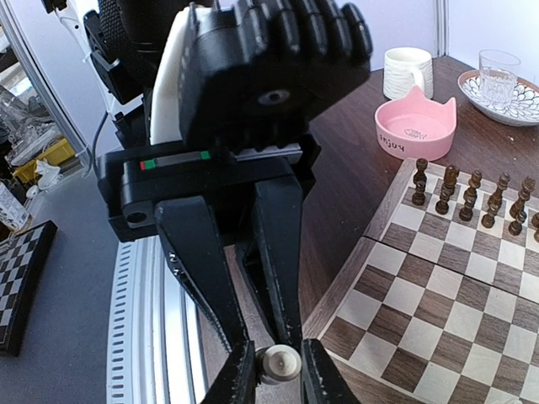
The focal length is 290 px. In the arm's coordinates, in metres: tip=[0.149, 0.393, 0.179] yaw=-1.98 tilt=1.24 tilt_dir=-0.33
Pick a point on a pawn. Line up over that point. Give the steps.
Pawn: pixel (418, 198)
Where the gripper would land: (278, 352)
Offset right in the picture ≈ 0.129 m
Offset up in the picture ≈ 0.179 m
Picture right, in the arm's axes = (cos(yaw), sin(yaw)) = (cos(-1.98), sin(-1.98)) = (-0.398, -0.917)
Picture up, in the arm's axes = (-sin(yaw), cos(yaw)) = (0.917, -0.398)
Move = offset right × picture right + offset up × picture up = 0.129 × (-0.398, -0.917) + 0.179 × (0.917, -0.398) = (0.113, -0.190) m
Target = tip + move = (0.149, 0.393) + (0.113, -0.190) = (0.262, 0.203) m
Distance to move = √(0.113² + (-0.190)²) = 0.221 m
Already lined up (within 0.02 m)? 0.221 ≥ 0.02, so no
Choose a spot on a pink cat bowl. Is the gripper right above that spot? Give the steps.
Pink cat bowl: pixel (416, 125)
Where the gripper would land: (278, 352)
Offset right in the picture ≈ 0.200 m
Offset up in the picture ≈ 0.351 m
Picture right, in the arm's axes = (cos(yaw), sin(yaw)) = (cos(-1.98), sin(-1.98)) = (-0.398, -0.917)
Picture up, in the arm's axes = (-sin(yaw), cos(yaw)) = (0.917, -0.398)
Move = offset right × picture right + offset up × picture up = 0.200 × (-0.398, -0.917) + 0.351 × (0.917, -0.398) = (0.242, -0.323) m
Target = tip + move = (0.149, 0.393) + (0.242, -0.323) = (0.391, 0.070) m
Distance to move = √(0.242² + (-0.323)²) = 0.404 m
Lined up (within 0.02 m)? 0.404 ≥ 0.02, so no
